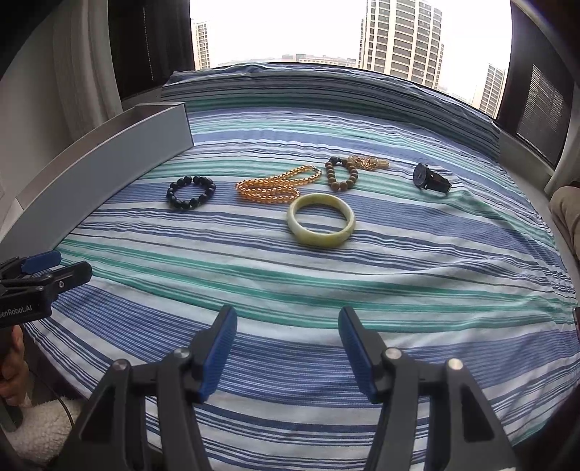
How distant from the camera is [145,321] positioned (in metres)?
0.18

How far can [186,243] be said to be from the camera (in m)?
0.24

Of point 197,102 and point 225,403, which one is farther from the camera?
point 197,102

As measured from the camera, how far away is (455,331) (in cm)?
16.4

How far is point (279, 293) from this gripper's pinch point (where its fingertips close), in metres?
0.07

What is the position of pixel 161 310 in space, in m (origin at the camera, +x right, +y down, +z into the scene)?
(-0.120, 0.059, 0.185)

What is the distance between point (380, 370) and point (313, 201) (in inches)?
9.05

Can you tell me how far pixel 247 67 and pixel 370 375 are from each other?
0.78 m

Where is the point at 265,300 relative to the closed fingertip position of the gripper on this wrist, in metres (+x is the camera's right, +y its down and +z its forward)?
(-0.020, 0.009, 0.065)

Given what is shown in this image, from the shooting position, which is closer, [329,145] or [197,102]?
[329,145]

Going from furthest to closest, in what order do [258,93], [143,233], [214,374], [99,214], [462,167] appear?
[258,93] > [462,167] > [99,214] > [143,233] > [214,374]

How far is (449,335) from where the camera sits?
162 mm

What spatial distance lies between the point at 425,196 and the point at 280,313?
0.28 metres

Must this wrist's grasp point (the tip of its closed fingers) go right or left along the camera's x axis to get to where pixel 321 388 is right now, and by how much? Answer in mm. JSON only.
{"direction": "right", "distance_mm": 25}

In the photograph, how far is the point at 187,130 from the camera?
36.7 centimetres

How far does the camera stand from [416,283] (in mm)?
200

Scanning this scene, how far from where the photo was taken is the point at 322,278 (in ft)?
0.68

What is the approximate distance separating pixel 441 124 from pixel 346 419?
0.77 m

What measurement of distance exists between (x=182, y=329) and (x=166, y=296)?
4.2 cm

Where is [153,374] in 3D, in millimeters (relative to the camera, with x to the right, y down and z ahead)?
(-52, 48, 65)

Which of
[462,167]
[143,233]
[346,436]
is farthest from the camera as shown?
[462,167]

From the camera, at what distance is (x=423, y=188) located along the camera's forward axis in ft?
1.02

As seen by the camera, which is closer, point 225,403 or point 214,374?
point 214,374

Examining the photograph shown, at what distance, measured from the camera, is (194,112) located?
596 mm

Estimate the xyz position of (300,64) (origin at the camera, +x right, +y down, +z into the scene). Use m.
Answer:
(0.045, -0.615, 0.551)

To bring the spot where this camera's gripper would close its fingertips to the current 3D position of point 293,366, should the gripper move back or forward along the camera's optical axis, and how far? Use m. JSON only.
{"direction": "forward", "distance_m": 0.029}

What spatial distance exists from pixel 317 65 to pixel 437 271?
2.394 ft
